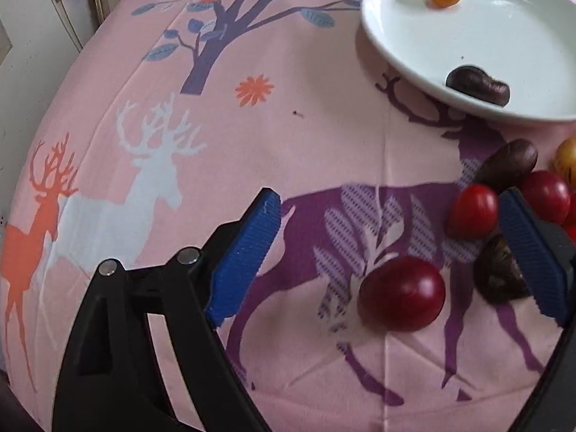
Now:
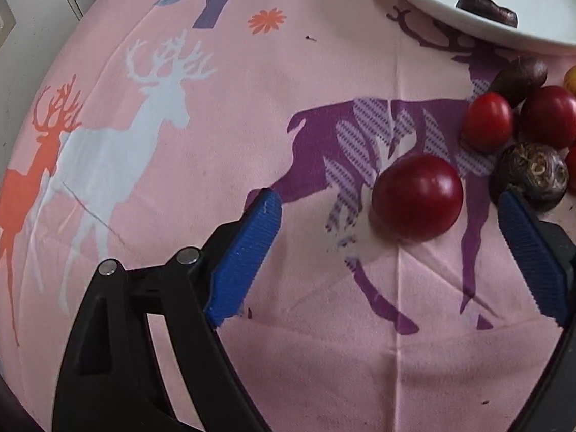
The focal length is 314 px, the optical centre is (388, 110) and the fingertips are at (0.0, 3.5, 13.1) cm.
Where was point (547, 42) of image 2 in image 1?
[540, 120]
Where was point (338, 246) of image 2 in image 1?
[330, 331]
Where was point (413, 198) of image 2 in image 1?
[397, 297]
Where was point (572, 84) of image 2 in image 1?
[563, 162]
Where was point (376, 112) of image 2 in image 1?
[364, 199]
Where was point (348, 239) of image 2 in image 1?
[339, 325]
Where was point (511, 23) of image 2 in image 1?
[503, 99]
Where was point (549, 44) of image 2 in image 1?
[543, 121]
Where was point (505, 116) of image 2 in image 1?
[491, 208]
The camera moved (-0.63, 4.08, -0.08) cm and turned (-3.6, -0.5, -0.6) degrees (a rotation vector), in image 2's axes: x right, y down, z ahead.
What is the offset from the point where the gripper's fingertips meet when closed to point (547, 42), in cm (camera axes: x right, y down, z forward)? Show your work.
In image 1: (540, 120)
Lens distortion: too large to triangulate
Depth ≈ 18.3 cm
Right of the camera ≈ 10.4 cm
Down from the camera ≈ -4.5 cm
From the fingertips = (right, down, depth) - fingertips = (10.4, -4.5, 18.3) - (0.0, 3.5, 13.1) = (10.4, -8.0, 5.2) cm
Between the fingers? no
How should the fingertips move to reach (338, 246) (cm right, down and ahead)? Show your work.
In image 1: (330, 331)
Lens distortion: too large to triangulate
Depth ≈ 13.8 cm
Right of the camera ≈ -2.4 cm
Down from the camera ≈ 6.5 cm
From the fingertips = (right, down, depth) - fingertips = (-2.4, 6.5, 13.8) - (0.0, 3.5, 13.1) = (-2.4, 3.0, 0.7) cm
Between the fingers? no
